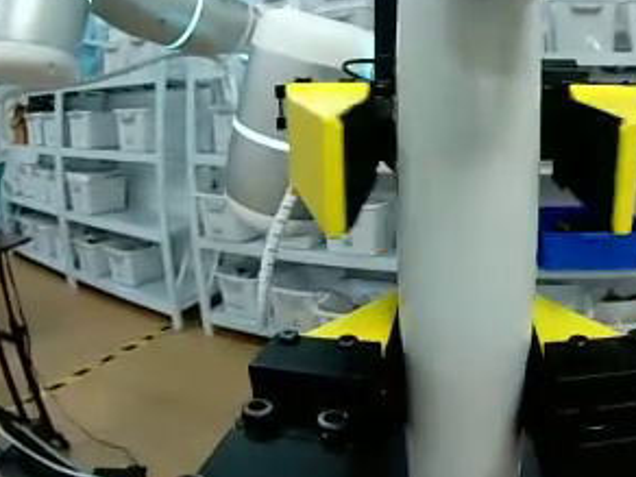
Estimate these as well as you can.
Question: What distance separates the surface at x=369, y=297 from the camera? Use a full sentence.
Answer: The surface at x=369, y=297 has a depth from the camera of 2.103 metres.

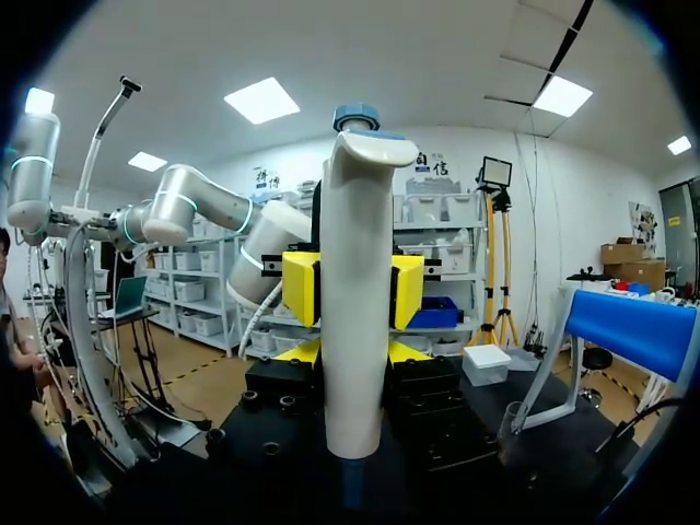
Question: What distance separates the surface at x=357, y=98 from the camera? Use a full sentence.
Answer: The surface at x=357, y=98 has a depth from the camera of 1.892 metres.

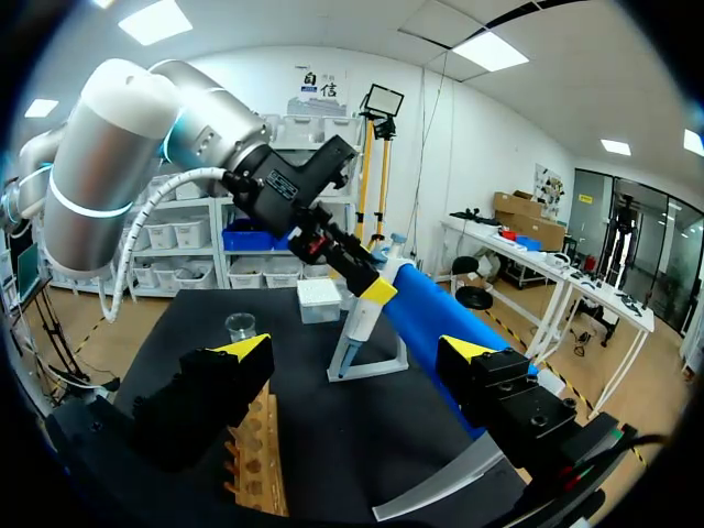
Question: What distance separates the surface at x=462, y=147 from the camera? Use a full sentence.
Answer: The surface at x=462, y=147 has a depth from the camera of 2.508 metres.

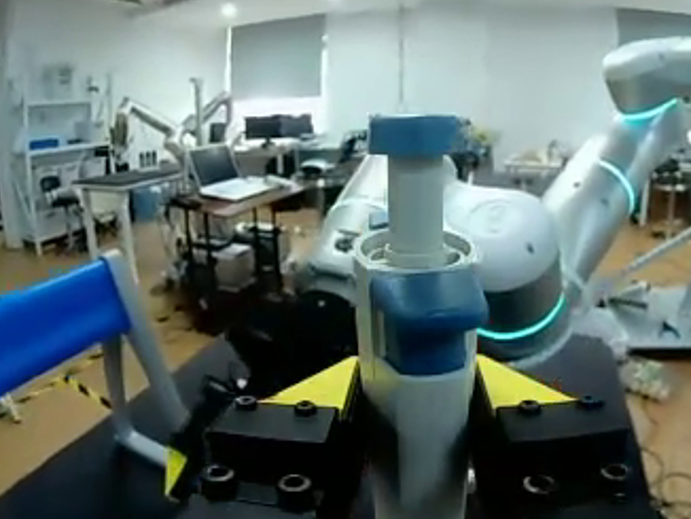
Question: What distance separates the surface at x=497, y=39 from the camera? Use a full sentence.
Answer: The surface at x=497, y=39 has a depth from the camera of 4.576 metres.

